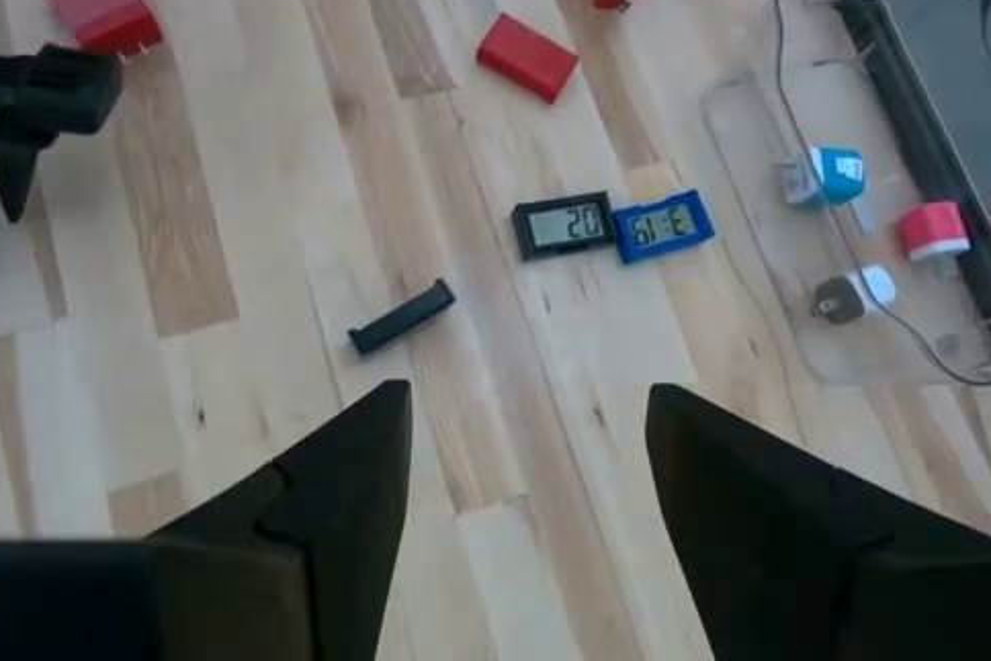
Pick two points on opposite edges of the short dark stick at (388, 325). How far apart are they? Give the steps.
Actual span ~ 6.3 cm
Endpoints: (353, 346), (450, 291)
Span in pixels = sqrt((450 - 353)**2 + (346 - 291)**2) = 112 px
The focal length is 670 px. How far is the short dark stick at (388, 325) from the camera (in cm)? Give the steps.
Distance from the camera = focal length * actual span / span in pixels = 670 * 6.3 / 112 = 37.7 cm
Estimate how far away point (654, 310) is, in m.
0.43
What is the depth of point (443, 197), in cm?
42.9
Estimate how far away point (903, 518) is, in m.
0.06
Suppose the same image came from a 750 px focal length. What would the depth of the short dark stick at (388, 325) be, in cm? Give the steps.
Distance from the camera = focal length * actual span / span in pixels = 750 * 6.3 / 112 = 42.2 cm
